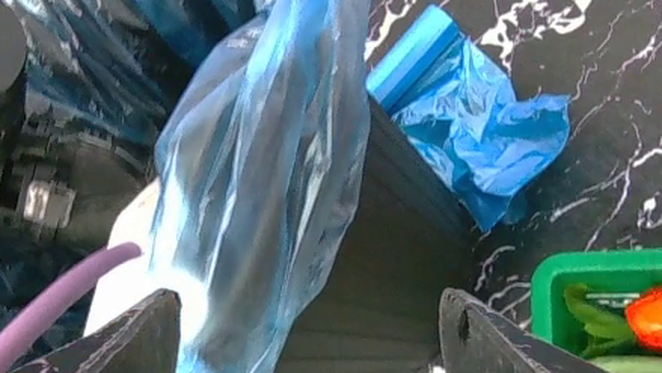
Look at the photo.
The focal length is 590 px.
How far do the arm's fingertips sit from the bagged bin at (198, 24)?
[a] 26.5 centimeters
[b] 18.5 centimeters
b
